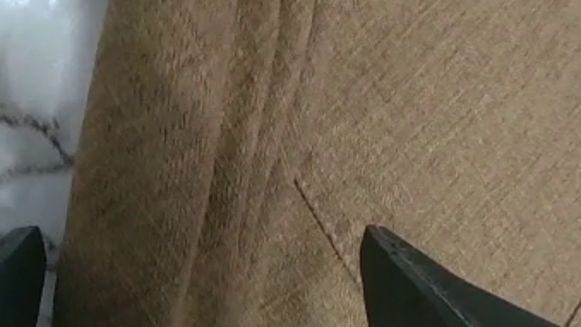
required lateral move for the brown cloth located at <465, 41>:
right
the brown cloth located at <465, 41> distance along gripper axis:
7.0 cm
